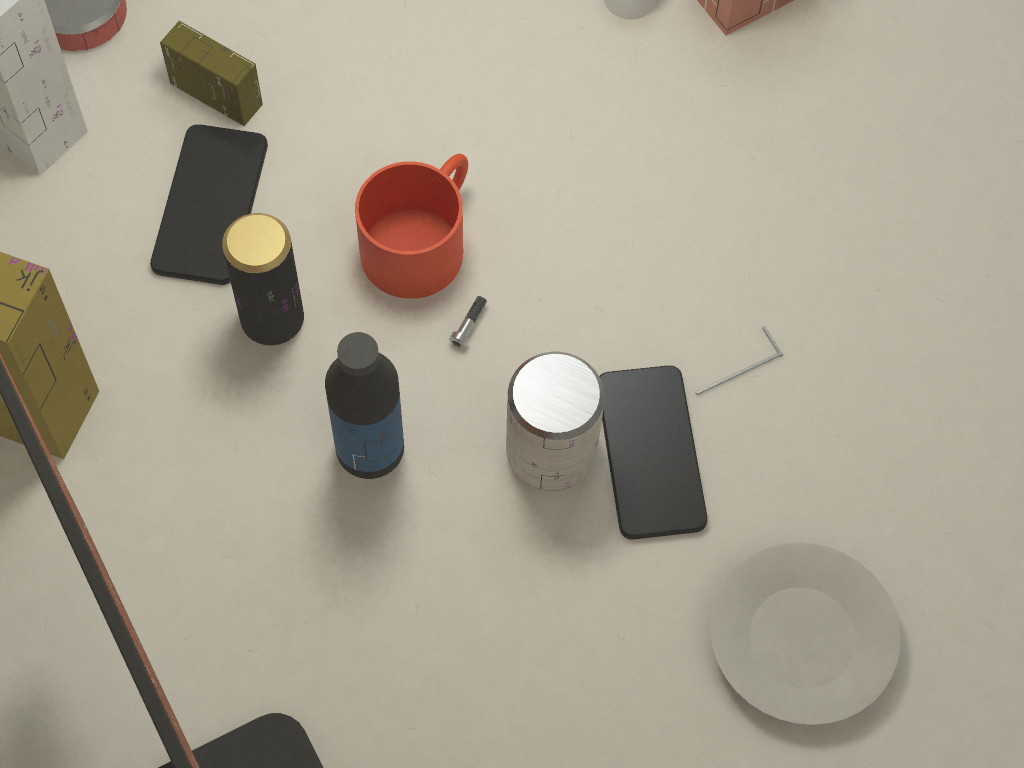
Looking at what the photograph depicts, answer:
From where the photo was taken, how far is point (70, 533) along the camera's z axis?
1058 millimetres

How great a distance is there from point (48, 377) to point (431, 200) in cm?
36.4

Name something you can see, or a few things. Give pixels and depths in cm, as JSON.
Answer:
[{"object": "bolt", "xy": [468, 323], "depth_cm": 162.0}, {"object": "can", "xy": [264, 278], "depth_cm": 151.4}]

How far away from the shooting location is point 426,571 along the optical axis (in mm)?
1539

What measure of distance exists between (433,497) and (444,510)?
0.014 meters

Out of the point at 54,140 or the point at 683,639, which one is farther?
the point at 54,140

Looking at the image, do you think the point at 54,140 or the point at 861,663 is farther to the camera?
the point at 54,140

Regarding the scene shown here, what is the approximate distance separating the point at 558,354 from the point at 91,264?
0.427 metres

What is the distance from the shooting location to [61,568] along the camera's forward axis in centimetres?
153.6

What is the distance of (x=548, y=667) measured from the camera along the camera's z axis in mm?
1507

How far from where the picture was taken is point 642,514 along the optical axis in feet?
5.098

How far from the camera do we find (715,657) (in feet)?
4.963

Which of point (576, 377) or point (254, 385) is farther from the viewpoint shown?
point (254, 385)

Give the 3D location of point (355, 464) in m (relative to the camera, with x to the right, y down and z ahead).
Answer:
(-0.124, 0.064, 1.549)

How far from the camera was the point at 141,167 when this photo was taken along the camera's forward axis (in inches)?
66.69

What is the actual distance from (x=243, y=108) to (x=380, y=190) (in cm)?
15.7

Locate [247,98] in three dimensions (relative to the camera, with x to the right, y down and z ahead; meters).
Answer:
(-0.228, -0.246, 1.688)

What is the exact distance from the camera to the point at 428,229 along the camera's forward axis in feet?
5.470
